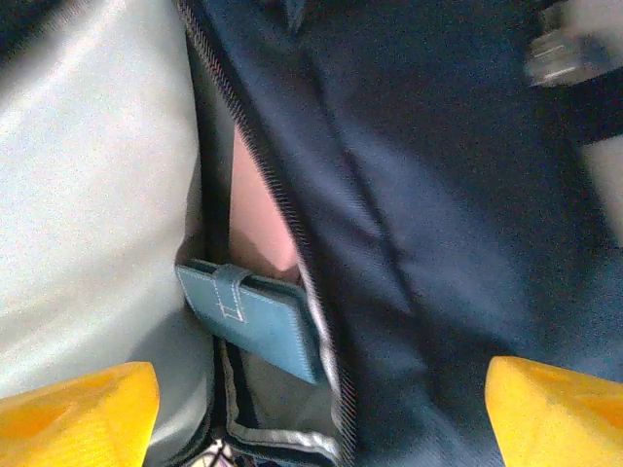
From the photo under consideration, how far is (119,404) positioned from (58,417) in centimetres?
1.3

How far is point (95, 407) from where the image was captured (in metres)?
0.069

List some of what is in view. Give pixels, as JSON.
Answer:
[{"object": "teal wallet", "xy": [255, 322]}]

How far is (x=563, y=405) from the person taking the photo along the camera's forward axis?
66 millimetres

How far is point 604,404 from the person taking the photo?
6.8 centimetres

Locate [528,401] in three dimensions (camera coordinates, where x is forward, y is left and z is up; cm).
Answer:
(7.6, -4.3, -3.3)

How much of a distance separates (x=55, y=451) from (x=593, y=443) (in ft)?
0.273

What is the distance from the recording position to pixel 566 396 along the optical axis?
69mm

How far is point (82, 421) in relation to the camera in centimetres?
6.6

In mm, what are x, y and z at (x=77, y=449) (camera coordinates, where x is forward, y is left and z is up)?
(64, 39, -36)

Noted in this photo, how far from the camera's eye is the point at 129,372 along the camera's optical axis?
0.273ft

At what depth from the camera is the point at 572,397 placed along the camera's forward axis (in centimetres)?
6.9

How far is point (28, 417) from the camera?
7.0cm
